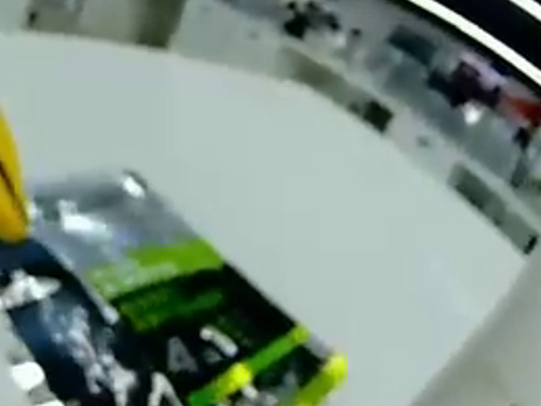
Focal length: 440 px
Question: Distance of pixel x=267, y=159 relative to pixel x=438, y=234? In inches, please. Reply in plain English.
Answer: The straight-line distance between pixel x=438, y=234 and pixel x=267, y=159 is 10.1 in.

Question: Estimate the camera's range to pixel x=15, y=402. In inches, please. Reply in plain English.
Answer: Seen from the camera, pixel x=15, y=402 lies at a depth of 4.1 in.

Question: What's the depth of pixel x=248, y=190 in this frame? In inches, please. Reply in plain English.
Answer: From the viewpoint of this photo, pixel x=248, y=190 is 12.8 in away.

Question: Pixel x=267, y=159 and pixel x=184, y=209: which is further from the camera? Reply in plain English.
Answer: Of pixel x=267, y=159 and pixel x=184, y=209, the camera is farther from pixel x=267, y=159.

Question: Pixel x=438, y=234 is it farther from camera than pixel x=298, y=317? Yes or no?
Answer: yes

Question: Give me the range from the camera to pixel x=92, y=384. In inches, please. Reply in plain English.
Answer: From the viewpoint of this photo, pixel x=92, y=384 is 4.9 in away.

